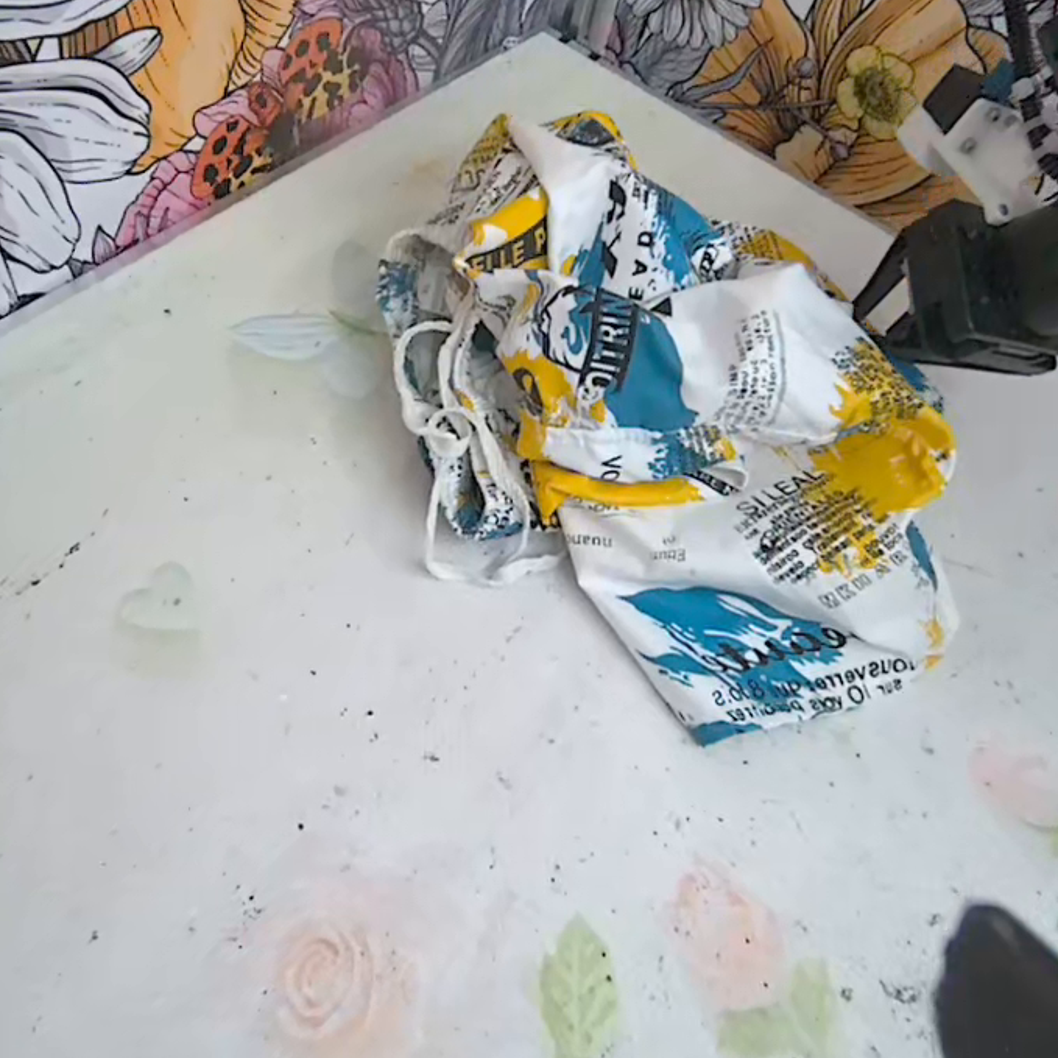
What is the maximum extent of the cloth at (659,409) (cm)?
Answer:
31.3 cm
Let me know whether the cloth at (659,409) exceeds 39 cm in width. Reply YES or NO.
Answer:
NO
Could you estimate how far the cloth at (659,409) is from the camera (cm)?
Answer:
45.6 cm
